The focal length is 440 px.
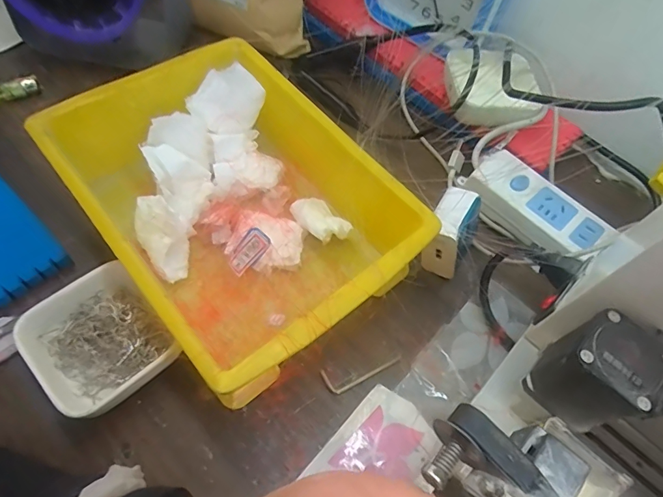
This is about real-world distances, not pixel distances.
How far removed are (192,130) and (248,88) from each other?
5.5 centimetres

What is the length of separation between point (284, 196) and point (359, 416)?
18.4 cm

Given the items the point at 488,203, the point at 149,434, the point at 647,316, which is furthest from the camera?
the point at 488,203

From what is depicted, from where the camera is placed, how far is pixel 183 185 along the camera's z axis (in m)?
0.341

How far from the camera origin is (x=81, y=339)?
295mm

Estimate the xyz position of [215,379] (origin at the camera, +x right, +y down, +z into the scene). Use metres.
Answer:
(-0.062, 0.070, 0.235)

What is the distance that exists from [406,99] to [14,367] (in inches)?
15.91

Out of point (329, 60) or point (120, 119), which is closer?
point (120, 119)

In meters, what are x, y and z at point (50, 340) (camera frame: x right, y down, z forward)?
(-0.189, 0.062, 0.298)

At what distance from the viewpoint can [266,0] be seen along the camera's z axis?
16.52 inches

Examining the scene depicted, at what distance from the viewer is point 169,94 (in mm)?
368

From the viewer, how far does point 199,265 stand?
1.133 ft

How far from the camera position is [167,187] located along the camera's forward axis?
13.31 inches

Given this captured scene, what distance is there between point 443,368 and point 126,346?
0.222 meters

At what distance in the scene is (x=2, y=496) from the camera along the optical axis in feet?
0.617

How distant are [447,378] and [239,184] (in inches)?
8.65

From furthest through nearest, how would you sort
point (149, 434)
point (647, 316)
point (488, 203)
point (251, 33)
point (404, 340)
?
point (251, 33) > point (488, 203) > point (404, 340) > point (149, 434) > point (647, 316)

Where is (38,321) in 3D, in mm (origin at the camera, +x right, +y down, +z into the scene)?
(-192, 47, 289)

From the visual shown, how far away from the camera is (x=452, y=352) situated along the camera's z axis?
13.11 inches

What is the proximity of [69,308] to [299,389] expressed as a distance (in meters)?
0.166

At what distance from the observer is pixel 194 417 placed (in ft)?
0.945

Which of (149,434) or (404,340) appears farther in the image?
(404,340)

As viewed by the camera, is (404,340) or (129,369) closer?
(129,369)
